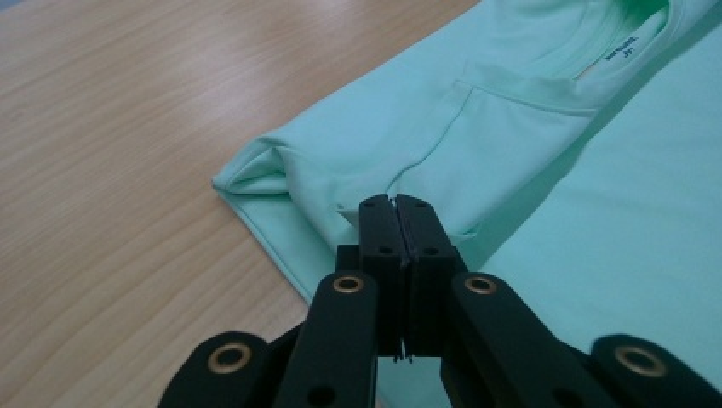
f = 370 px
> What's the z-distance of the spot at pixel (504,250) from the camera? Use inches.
Approximately 5.3 in
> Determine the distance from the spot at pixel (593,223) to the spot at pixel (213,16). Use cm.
Approximately 29.6 cm
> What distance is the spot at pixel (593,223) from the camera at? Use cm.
Approximately 13.4 cm
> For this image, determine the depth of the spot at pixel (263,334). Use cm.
Approximately 13.7 cm
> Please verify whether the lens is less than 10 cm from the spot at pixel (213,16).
No
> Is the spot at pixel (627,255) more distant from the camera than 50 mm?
Yes
